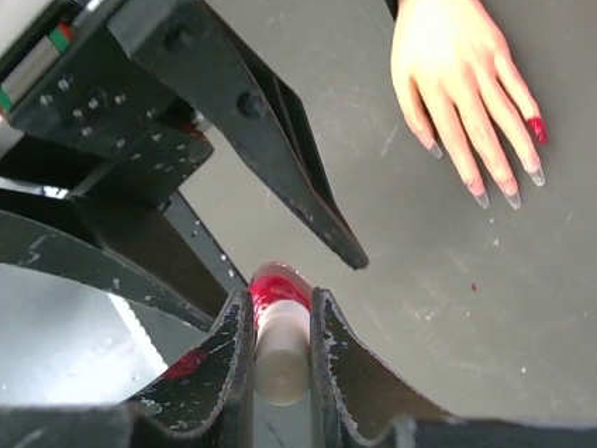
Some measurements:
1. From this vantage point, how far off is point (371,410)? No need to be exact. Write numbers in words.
Seven centimetres.
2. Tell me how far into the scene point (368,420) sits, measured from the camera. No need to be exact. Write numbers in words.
Seven centimetres.
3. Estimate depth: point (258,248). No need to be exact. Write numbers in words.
Fifty centimetres.
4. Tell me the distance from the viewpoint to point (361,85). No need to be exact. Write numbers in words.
Forty-seven centimetres.
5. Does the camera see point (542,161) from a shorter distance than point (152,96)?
No.
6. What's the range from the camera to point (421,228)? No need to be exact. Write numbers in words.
Forty-four centimetres.
